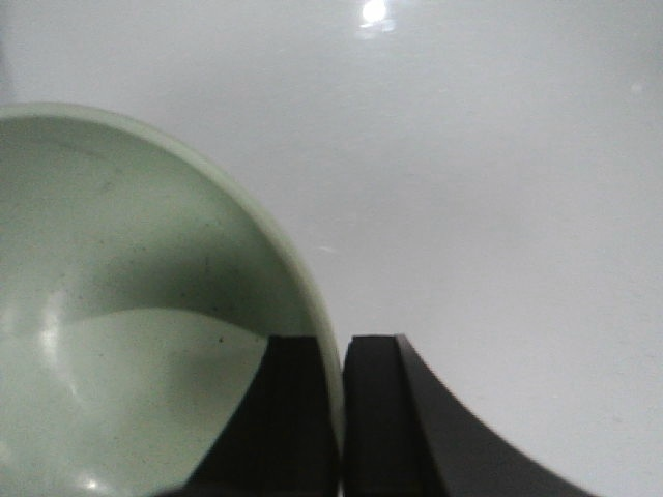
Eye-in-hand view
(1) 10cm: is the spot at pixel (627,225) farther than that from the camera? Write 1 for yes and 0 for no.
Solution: 1
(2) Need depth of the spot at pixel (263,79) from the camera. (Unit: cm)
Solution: 30.2cm
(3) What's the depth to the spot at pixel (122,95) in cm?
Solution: 31.1cm
